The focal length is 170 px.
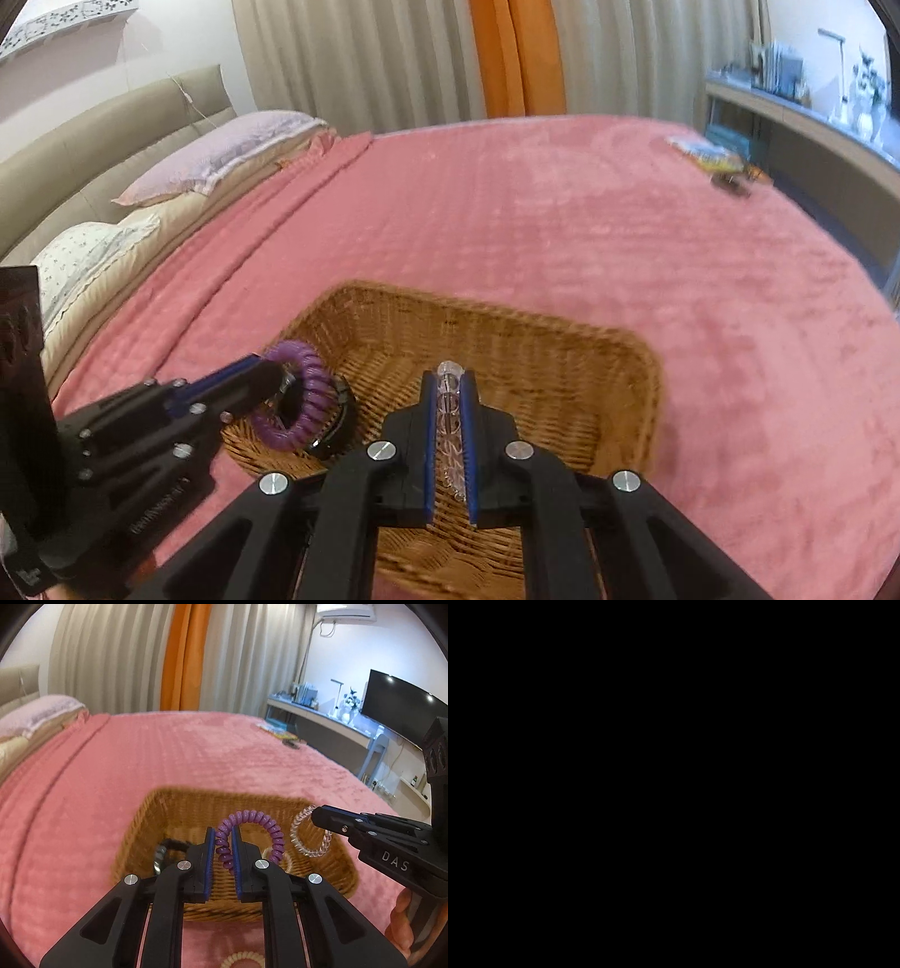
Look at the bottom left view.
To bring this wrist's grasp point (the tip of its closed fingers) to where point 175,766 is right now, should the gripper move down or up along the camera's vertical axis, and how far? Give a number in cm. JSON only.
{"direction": "up", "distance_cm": 9.5}

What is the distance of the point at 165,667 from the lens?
4.342 feet

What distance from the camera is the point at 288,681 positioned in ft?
6.098

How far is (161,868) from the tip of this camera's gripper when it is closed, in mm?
88

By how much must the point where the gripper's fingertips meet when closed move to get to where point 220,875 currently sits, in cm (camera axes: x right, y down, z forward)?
(-0.4, 7.8, 7.6)

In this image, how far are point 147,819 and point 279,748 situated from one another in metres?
0.639

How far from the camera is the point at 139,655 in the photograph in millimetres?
1132

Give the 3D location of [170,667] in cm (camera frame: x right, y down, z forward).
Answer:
(-53.4, -122.0, 134.2)

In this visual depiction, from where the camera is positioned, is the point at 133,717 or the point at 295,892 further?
the point at 133,717

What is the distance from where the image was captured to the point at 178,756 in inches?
19.44

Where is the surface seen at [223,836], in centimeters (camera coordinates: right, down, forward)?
(0.0, 3.3, 11.9)

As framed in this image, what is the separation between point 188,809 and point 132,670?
5.637 ft

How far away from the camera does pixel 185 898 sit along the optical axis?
0.065 meters

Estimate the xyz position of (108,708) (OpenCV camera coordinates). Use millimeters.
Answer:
(-1173, -824, 1324)

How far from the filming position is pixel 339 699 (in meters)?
1.426

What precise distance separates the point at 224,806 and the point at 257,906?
16.5 cm

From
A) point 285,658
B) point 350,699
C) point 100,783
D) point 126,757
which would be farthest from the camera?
point 285,658

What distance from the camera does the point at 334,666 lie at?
4.396 feet

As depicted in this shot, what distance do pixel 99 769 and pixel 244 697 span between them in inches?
72.04

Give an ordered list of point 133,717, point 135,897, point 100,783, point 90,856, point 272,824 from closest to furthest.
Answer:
point 135,897 → point 272,824 → point 90,856 → point 100,783 → point 133,717

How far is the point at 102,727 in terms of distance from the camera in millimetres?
705

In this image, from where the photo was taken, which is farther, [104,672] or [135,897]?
[104,672]

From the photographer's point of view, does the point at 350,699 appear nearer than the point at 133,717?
No

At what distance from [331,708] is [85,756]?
224.8 cm

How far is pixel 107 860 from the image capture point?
0.191m

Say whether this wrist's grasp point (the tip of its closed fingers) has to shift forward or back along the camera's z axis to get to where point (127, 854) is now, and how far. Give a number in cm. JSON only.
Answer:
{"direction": "forward", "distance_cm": 2.1}

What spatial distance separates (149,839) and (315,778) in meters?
0.510
